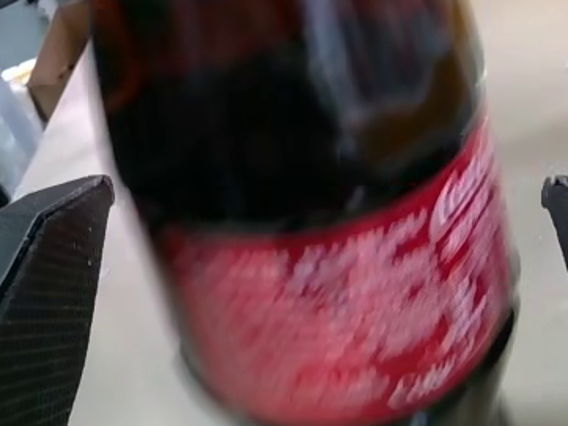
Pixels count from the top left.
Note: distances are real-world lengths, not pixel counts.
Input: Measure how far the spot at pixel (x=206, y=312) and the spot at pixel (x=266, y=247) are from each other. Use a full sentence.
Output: The distance separating the spot at pixel (x=206, y=312) and the spot at pixel (x=266, y=247) is roughly 0.6in.
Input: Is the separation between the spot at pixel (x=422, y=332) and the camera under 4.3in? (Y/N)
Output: Y.
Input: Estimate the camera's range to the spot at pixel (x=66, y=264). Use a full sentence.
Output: Looking through the camera, the spot at pixel (x=66, y=264) is about 3.2in away.
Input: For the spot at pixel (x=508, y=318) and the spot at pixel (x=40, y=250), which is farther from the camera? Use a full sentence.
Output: Checking the spot at pixel (x=508, y=318) against the spot at pixel (x=40, y=250), the farther from the camera turns out to be the spot at pixel (x=508, y=318).
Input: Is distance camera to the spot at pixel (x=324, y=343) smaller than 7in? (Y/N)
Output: Y.
